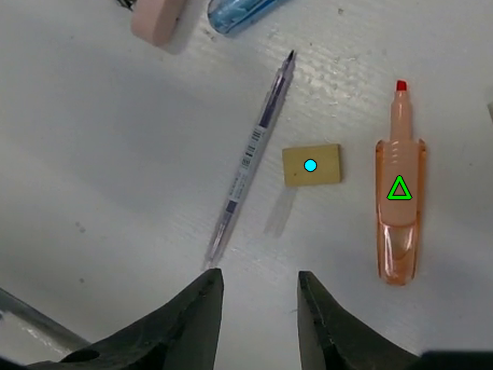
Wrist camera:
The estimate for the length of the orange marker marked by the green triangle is 11 centimeters.
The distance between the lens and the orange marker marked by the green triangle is 23 centimeters.
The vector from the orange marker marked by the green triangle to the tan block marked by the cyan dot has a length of 5 centimeters.
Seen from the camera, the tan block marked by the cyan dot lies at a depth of 24 centimeters.
